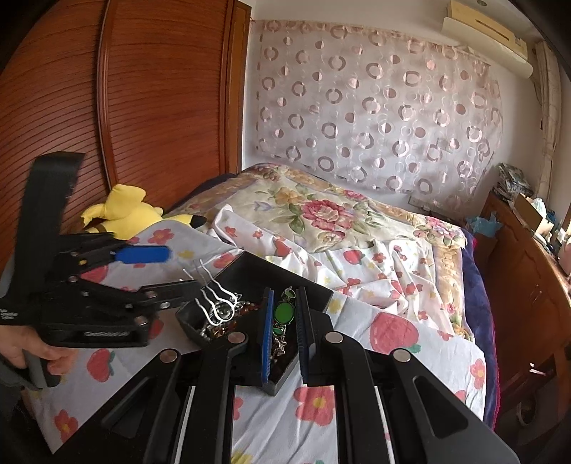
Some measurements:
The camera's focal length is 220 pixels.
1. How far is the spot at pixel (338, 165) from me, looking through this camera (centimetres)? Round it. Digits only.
190
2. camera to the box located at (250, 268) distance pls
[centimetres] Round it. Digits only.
29
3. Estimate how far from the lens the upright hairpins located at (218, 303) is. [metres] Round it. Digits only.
0.25
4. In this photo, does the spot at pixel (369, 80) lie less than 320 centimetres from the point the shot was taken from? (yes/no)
Yes.
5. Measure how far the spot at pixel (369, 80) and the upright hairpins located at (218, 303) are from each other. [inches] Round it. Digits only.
76
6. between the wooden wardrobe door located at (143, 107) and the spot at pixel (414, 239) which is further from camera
spot at pixel (414, 239)
